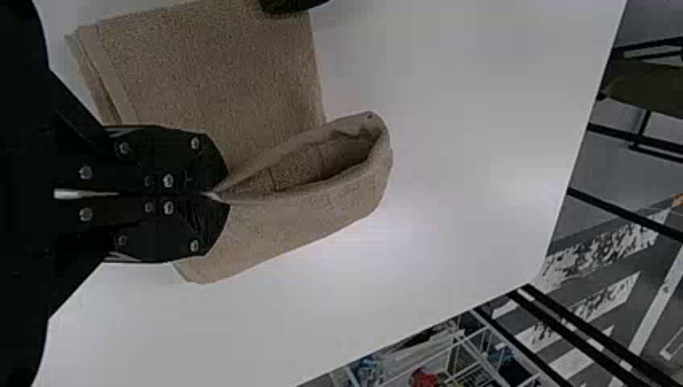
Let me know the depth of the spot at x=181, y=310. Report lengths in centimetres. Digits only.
35.7
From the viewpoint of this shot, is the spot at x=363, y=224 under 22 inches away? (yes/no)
Yes
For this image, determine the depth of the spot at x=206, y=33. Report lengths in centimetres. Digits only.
26.5
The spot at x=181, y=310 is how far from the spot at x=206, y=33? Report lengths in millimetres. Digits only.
267
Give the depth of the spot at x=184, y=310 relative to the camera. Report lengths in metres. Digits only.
0.359
